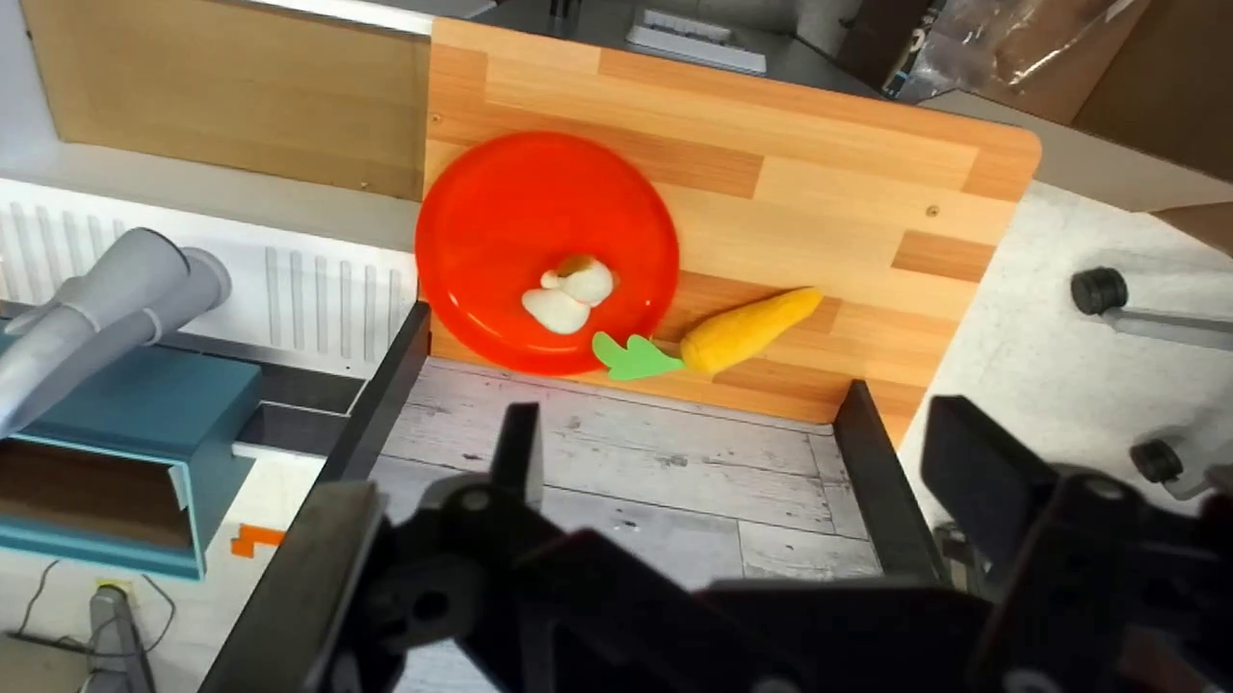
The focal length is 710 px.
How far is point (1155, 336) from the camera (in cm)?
104.9
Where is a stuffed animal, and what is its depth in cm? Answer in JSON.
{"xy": [559, 311], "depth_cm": 48.8}
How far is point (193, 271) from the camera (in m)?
0.520
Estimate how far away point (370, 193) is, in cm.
59.9
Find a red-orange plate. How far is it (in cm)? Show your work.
Pixel: (502, 208)
Opposite edges: (415, 254), (679, 254)
Size in the image = 679 - 415 = 264 px
Actual size ≈ 18.9 cm
Depth = focal length × actual size / size in the image = 710 × 18.9 / 264 = 50.8 cm
